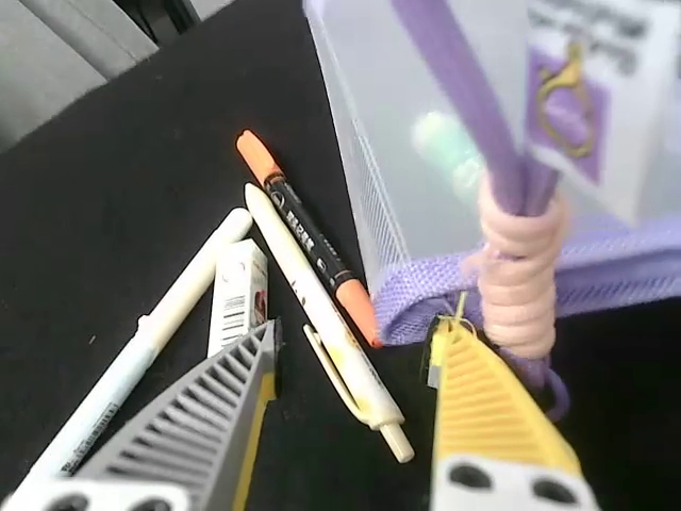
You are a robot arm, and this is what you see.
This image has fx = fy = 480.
Could you estimate how far the cream pen near (319, 309) is from the camera? A rough figure will do. Tell me briefly.
About 18 cm from the camera.
Where along the depth axis is the pink coil near (516, 287), counting from the camera? A rough figure will do. Tell me briefly.
Estimated at 11 cm.
camera to pixel (128, 449) longer than camera to pixel (130, 291)? True or false?
false
Which of these is closer to the viewer: pixel (200, 264) or pixel (209, 447)? Answer in a sentence.
Pixel (209, 447) is closest.
From the pink coil near (516, 287), how far is the cream pen near (319, 309)? A rough figure will do. Answer in a sentence.
It comes to 9 cm.
what depth is pixel (78, 121) at
A rough figure will do. Answer in a sentence.
The camera is 35 cm from pixel (78, 121).
If you stretched a string from pixel (78, 121) straight to pixel (325, 141), how long would it be? A rough figure will do. Answer in a sentence.
I'd say 20 cm.
